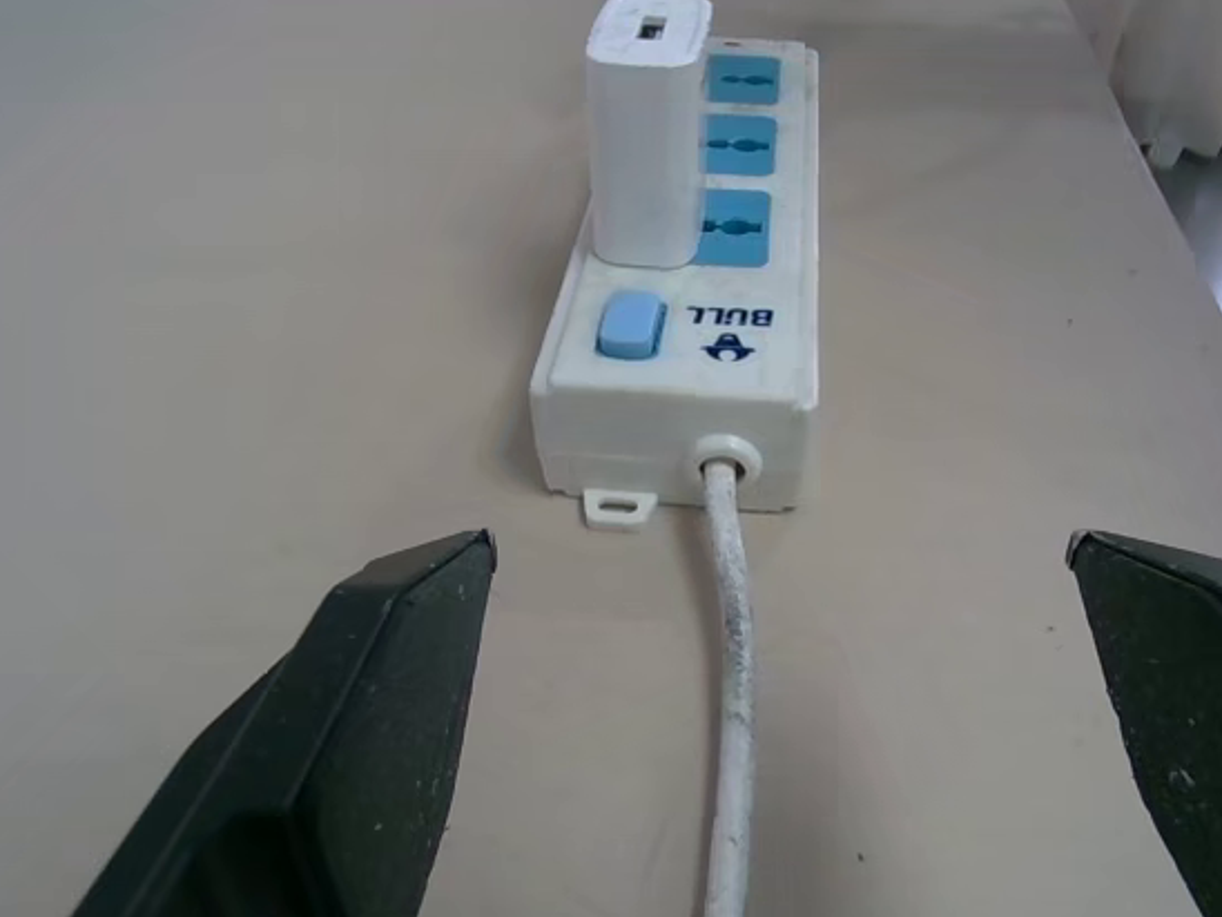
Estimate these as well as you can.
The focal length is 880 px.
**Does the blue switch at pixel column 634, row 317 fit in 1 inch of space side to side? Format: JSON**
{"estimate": true}

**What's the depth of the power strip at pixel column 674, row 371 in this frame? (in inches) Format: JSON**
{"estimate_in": 7.0}

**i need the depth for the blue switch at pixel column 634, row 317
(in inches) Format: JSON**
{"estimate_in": 7.2}

